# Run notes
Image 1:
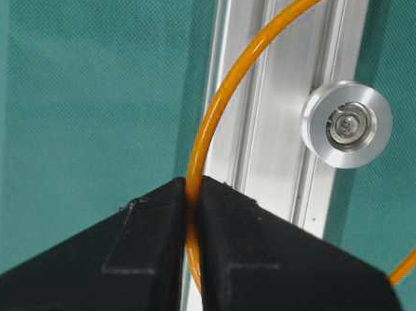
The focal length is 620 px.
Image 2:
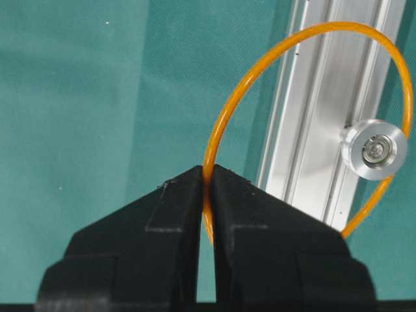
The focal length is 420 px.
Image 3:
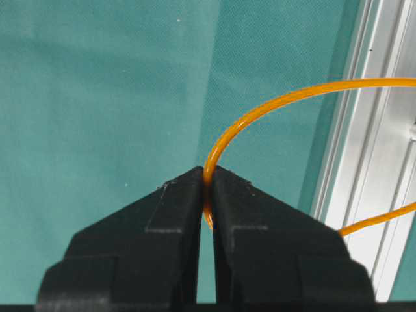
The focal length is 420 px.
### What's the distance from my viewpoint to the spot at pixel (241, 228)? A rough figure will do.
8cm

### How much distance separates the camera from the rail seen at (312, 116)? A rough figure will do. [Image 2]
27cm

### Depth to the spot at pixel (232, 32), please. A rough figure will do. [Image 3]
27cm

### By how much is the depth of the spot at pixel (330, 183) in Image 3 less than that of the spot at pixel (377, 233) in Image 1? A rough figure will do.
5cm

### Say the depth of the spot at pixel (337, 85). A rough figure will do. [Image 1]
23cm

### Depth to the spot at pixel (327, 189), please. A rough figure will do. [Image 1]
29cm

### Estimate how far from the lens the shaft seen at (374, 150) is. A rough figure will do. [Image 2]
24cm

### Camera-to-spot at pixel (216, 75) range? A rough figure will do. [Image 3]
28cm

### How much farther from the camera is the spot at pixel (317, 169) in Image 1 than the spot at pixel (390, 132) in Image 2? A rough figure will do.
5cm

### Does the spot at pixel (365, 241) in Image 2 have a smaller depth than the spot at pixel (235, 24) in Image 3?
no

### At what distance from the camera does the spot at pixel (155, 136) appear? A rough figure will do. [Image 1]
30cm

